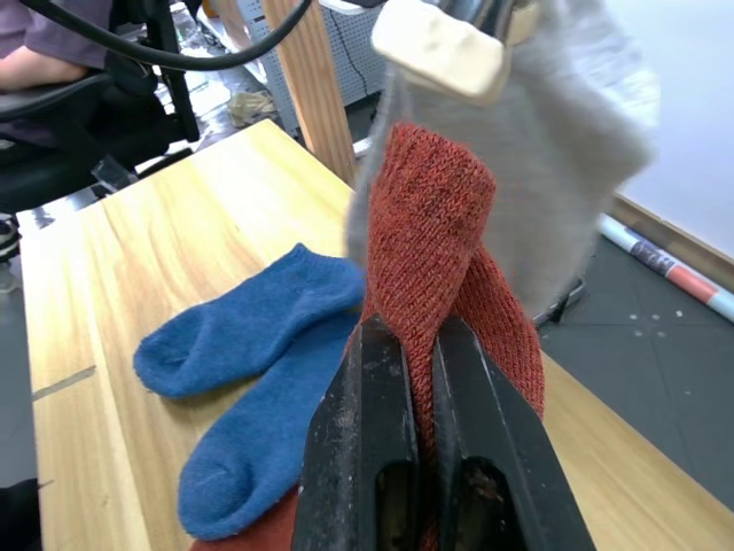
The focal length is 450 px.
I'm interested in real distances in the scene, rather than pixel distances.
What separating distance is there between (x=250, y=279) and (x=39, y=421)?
17.0 centimetres

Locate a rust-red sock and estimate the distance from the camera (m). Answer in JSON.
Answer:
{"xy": [429, 237], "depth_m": 0.076}

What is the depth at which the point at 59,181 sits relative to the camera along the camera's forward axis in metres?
1.052

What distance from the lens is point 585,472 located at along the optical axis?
219 mm

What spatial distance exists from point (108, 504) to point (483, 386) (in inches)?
10.77

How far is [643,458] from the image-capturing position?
220mm

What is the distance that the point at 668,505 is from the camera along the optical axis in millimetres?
207

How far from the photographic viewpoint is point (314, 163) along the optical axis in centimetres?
45.0

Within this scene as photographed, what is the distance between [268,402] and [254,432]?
2.0 centimetres

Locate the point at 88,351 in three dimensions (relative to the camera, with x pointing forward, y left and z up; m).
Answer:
(0.334, 0.210, -0.060)

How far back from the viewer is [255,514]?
20.7 centimetres

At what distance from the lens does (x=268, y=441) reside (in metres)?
0.240

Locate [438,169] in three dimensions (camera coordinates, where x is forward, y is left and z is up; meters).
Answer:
(0.076, -0.012, 0.017)

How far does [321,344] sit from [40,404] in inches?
8.20

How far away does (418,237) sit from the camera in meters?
0.077

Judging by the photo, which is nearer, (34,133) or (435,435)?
(435,435)

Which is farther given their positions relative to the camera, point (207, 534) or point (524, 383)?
point (207, 534)

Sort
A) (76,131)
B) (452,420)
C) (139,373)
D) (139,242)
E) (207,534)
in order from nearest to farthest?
(452,420) → (207,534) → (139,373) → (139,242) → (76,131)
